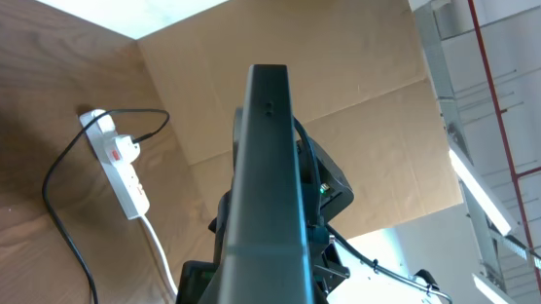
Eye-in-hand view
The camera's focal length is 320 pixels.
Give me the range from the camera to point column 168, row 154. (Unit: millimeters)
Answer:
880 mm.
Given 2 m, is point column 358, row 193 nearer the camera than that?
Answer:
yes
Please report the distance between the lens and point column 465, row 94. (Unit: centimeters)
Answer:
Maybe 283.1 cm.
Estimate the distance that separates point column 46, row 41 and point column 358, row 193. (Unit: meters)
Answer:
Close to 0.859 m.
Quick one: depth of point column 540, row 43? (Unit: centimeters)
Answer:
Approximately 268.2 cm.
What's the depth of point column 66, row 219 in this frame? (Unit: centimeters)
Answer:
43.4 cm from the camera.
